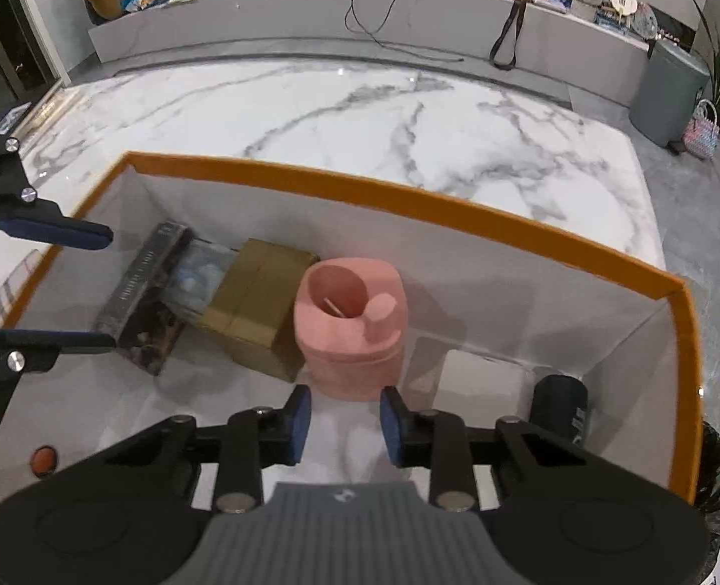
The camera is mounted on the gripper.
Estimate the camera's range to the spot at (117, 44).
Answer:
About 164.4 cm.
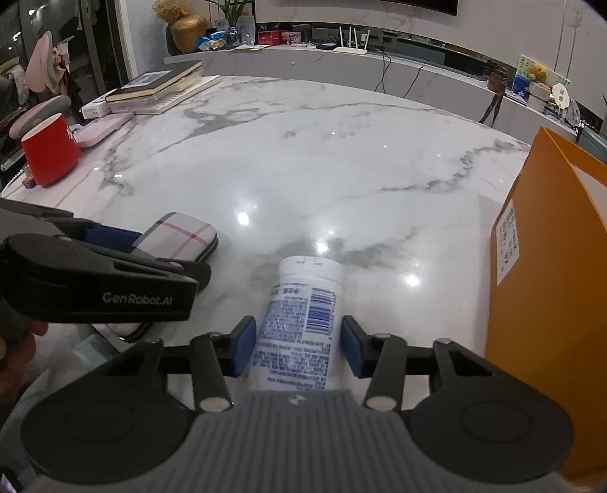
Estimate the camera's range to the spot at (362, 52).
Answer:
About 135.9 cm.
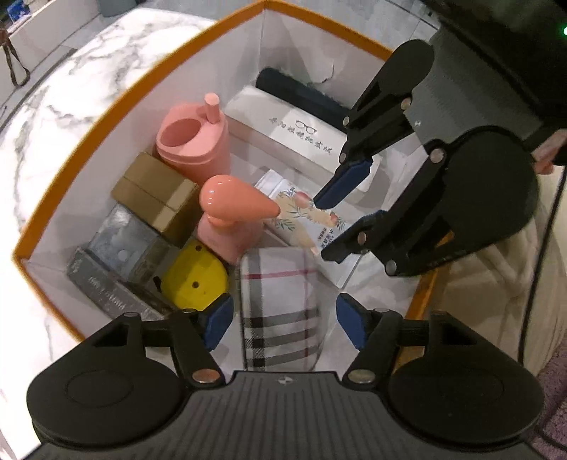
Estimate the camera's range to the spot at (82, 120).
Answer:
About 23.7 cm.
